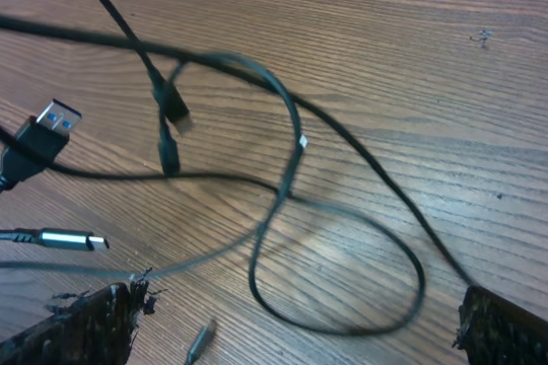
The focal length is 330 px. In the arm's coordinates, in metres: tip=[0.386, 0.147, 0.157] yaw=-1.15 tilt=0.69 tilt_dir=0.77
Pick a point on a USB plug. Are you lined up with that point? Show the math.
USB plug: pixel (52, 122)
Spot straight below the gripper: (362, 269)
Offset right in the picture: about -0.109 m
Offset up in the picture: about 0.066 m
Picture right, in the arm's axes = (cos(yaw), sin(yaw)) = (cos(-1.15), sin(-1.15)) = (0.408, -0.913)
Picture up, in the arm's axes = (-sin(yaw), cos(yaw)) = (0.913, 0.408)
Move = offset right * picture right + offset up * picture up = -0.109 * (0.408, -0.913) + 0.066 * (0.913, 0.408) = (0.016, 0.126) m
New position = tip + move = (0.386, 0.147) + (0.016, 0.126) = (0.402, 0.273) m
Length of the move = sqrt(0.016^2 + 0.126^2) = 0.127 m
Lined up (within 0.02 m)? 0.127 >= 0.02, so no
